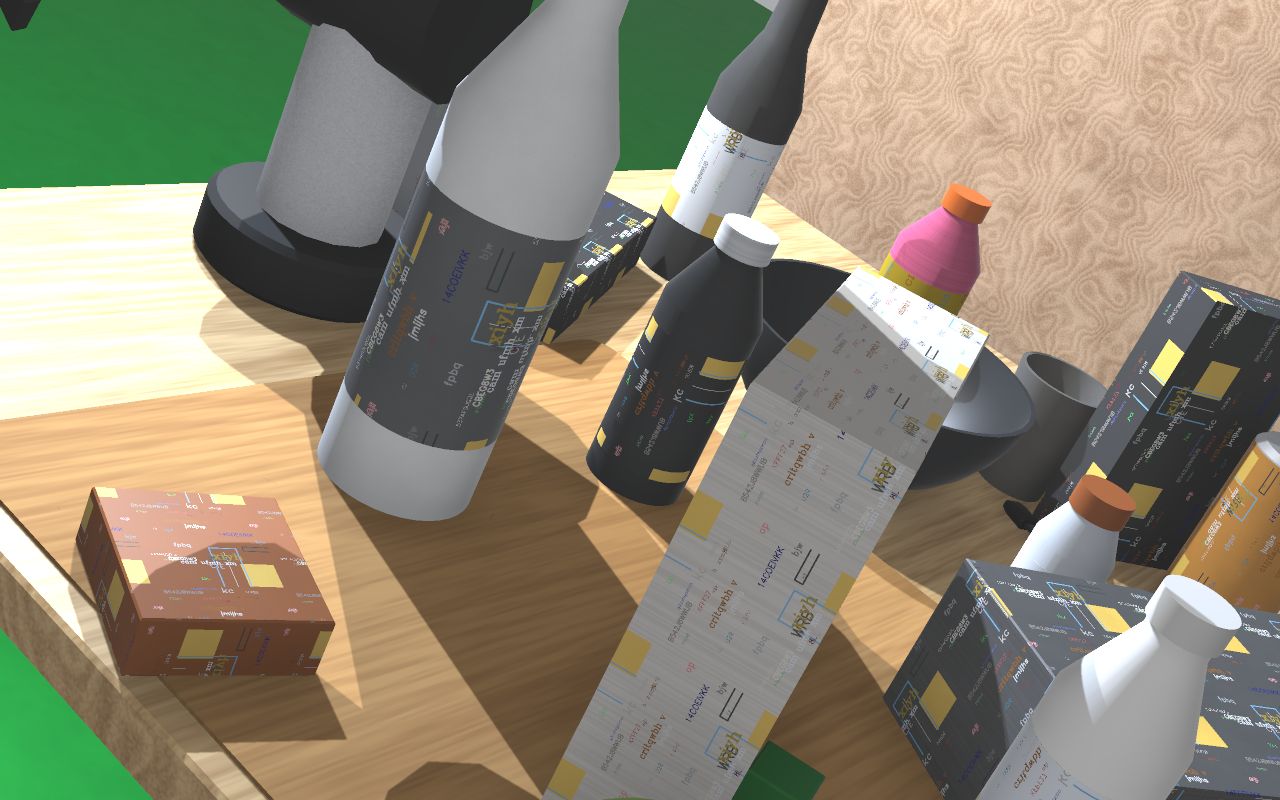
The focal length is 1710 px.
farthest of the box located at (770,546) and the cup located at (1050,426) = cup
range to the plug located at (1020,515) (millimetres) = 1054
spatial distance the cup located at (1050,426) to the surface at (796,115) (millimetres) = 264
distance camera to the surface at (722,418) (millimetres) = 1016
